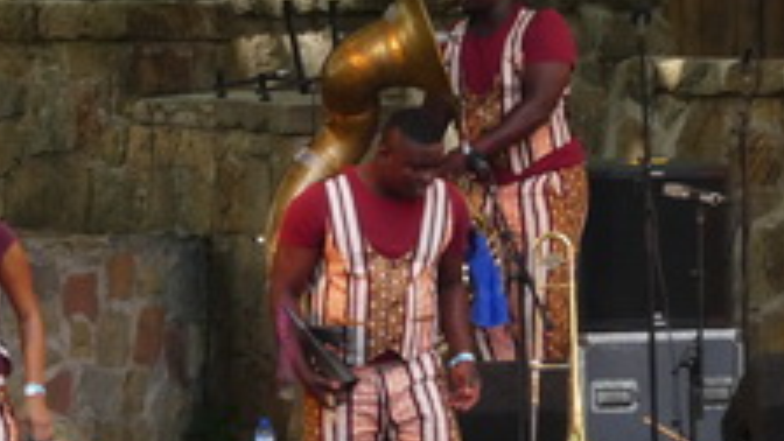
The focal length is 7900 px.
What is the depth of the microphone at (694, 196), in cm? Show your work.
Edges: (661, 187), (726, 201)
Real span across the line of sight ≈ 21.9 cm
Apparent span = √((726 - 661)² + (201 - 187)²) = 66 px
Depth = focal length · real span / apparent span = 7900 · 21.9 / 66 = 2621.4 cm
